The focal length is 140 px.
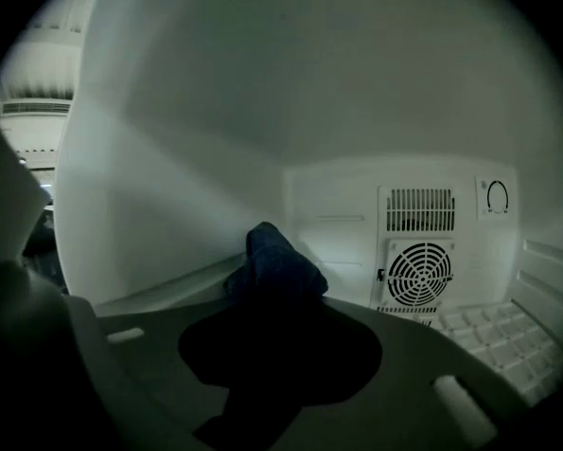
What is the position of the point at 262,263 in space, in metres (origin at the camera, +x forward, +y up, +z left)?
(0.100, -0.027, 0.014)

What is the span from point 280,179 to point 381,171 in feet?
0.395

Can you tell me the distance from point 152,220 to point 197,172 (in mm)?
41

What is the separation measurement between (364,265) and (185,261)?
18.1cm

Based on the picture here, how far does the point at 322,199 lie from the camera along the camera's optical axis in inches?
6.67

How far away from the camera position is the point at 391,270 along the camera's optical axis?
5.40 inches

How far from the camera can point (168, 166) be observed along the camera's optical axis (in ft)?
0.218

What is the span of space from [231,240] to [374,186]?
159mm

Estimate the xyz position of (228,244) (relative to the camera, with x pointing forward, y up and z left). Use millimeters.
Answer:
(112, -16, 43)

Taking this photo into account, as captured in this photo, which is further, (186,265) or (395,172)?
(395,172)

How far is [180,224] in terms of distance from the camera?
7.7 centimetres

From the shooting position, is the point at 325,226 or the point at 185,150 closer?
the point at 185,150

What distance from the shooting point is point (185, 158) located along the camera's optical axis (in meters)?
0.074

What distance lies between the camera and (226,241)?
0.362ft

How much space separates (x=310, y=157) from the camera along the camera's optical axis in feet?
0.490

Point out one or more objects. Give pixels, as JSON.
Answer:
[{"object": "round fan grille", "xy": [423, 272]}, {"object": "bunched dark blue cloth", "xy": [276, 264]}]

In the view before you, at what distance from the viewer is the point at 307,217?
18.1 cm
